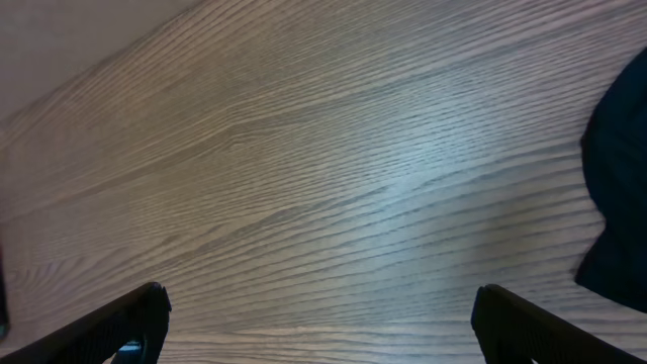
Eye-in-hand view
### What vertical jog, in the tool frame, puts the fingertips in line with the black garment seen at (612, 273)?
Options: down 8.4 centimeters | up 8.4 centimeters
down 8.4 centimeters

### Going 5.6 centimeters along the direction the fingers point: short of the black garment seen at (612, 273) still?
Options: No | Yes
Yes

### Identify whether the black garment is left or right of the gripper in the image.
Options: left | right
right

